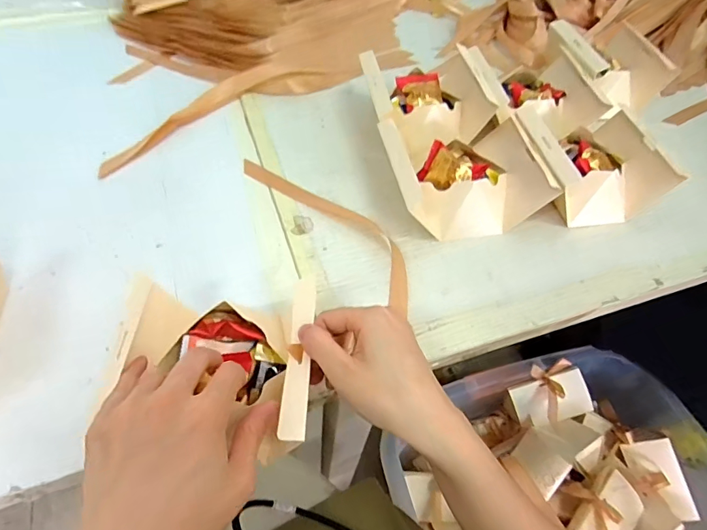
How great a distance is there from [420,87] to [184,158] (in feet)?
0.965

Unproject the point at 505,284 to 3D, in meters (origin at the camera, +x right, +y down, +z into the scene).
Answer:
(0.152, 0.020, 0.447)

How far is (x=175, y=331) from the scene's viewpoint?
14.46 inches

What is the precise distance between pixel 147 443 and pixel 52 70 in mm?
584

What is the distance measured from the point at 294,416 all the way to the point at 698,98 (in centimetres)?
72.0

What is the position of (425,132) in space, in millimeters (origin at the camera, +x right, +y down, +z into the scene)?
(84, -153, 519)

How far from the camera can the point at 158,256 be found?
445mm

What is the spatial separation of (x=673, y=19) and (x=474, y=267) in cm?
58.4

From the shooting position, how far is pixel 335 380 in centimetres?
29.4

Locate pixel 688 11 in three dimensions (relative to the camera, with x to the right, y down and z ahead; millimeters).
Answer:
(514, -390, 688)

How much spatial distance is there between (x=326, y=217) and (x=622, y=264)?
1.029 ft

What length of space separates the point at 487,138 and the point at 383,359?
1.144ft

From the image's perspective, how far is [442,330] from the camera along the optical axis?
413 mm

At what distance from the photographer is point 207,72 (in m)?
0.623

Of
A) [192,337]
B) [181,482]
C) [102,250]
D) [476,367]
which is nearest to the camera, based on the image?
[181,482]

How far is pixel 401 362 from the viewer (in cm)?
29.2

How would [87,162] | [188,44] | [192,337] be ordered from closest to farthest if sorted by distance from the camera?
[192,337], [87,162], [188,44]

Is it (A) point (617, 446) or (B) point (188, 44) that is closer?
(B) point (188, 44)

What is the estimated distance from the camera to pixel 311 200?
0.497 metres

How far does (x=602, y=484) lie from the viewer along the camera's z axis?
65.5cm

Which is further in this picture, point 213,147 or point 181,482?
point 213,147

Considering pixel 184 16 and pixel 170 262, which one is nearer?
pixel 170 262

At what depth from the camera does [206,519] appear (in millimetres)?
236
